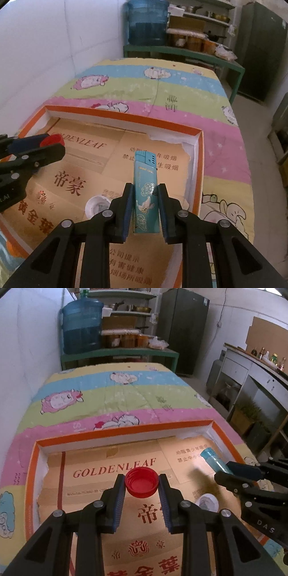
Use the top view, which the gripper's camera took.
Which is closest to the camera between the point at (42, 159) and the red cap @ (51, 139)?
The point at (42, 159)
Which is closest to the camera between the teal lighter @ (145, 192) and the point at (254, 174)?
The teal lighter @ (145, 192)
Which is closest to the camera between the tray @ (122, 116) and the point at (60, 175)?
The point at (60, 175)
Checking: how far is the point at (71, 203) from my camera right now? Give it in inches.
5.2 in
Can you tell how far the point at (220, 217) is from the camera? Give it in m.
0.126 m
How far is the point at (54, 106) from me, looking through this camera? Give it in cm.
21.9 cm
